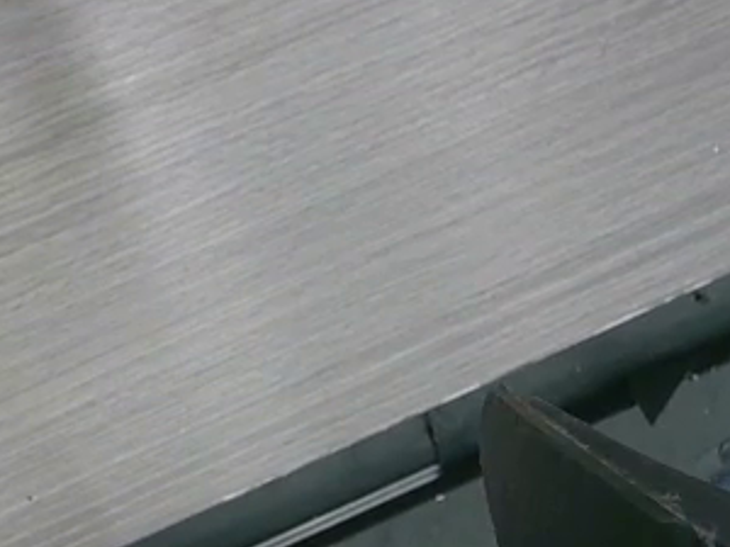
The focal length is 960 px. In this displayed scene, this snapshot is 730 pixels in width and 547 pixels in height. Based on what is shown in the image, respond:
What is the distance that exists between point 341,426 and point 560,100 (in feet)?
0.51

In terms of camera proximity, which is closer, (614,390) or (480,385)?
(480,385)

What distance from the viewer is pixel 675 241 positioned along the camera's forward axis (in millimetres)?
429

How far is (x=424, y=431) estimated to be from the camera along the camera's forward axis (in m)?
0.43

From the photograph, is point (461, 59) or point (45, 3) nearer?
point (45, 3)

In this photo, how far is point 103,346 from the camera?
347mm

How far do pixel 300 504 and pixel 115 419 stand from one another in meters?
0.10

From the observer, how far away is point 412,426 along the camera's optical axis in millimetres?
423

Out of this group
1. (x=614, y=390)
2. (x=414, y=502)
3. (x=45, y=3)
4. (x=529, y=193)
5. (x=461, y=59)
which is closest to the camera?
(x=45, y=3)

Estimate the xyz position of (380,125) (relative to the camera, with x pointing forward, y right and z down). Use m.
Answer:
(0.363, 0.005, -0.055)

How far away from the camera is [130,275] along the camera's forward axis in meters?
0.34

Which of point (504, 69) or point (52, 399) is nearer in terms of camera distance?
point (52, 399)

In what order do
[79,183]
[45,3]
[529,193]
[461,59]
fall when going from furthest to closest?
[529,193] → [461,59] → [79,183] → [45,3]

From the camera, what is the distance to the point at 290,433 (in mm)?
386

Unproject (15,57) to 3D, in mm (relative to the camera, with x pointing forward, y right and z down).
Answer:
(308, -116, -73)

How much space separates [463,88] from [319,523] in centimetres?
19.6

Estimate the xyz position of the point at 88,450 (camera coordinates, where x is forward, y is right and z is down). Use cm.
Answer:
(35.6, -10.6, 6.8)

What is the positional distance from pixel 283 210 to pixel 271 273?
0.081ft

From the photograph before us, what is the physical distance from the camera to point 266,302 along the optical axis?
1.202 ft

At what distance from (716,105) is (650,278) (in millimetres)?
76

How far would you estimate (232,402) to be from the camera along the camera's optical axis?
0.37m

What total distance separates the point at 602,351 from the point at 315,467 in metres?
0.14

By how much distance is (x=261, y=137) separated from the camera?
1.139 feet
